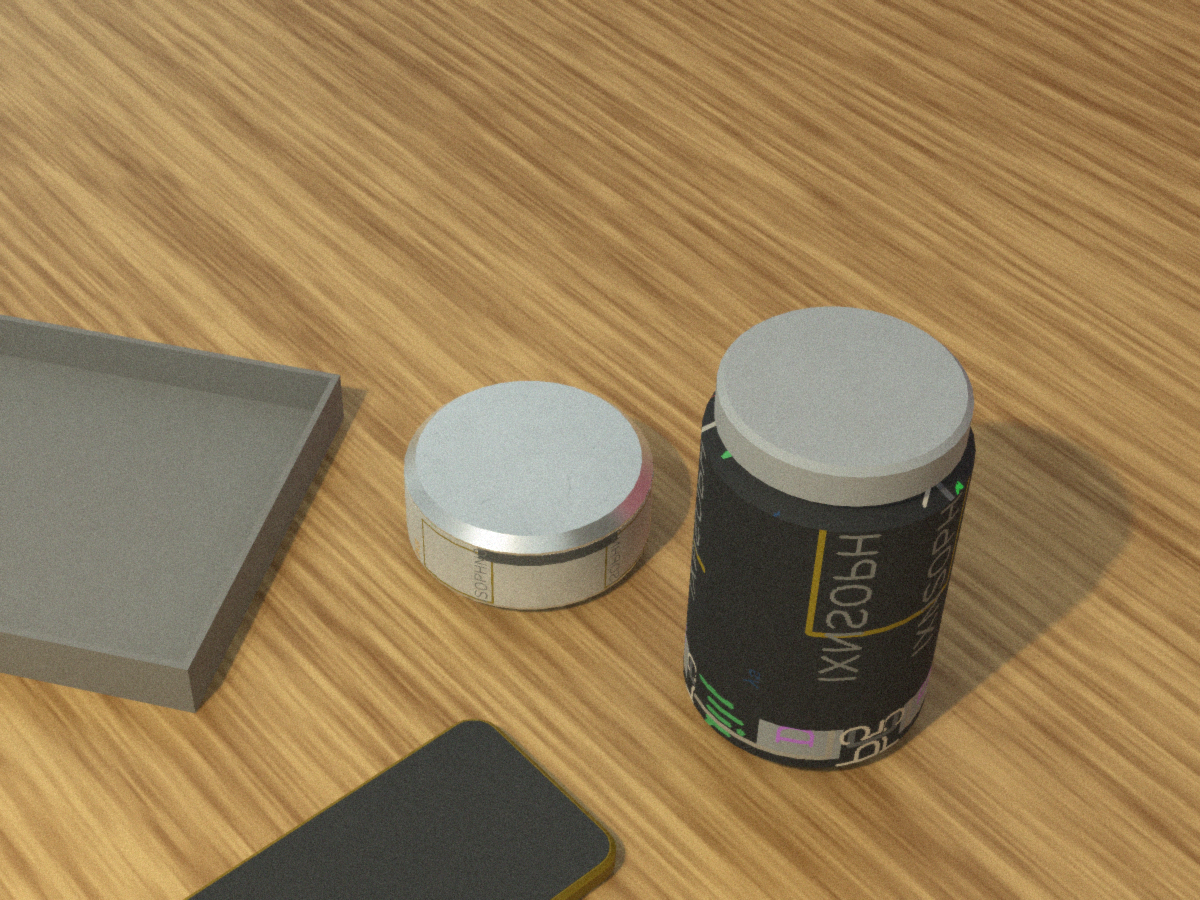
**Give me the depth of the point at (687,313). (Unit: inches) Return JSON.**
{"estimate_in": 30.7}

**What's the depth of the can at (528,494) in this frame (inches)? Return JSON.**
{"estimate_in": 25.7}

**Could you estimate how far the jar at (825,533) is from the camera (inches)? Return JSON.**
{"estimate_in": 21.3}

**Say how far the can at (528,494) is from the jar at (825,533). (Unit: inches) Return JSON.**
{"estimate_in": 5.6}

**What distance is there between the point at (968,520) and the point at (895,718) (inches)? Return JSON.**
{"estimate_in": 4.6}

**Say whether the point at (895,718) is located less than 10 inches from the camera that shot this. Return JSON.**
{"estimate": false}

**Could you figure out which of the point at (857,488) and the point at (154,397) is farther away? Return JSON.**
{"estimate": "point at (154,397)"}

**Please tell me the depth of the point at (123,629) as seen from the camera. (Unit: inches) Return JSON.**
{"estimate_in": 25.5}

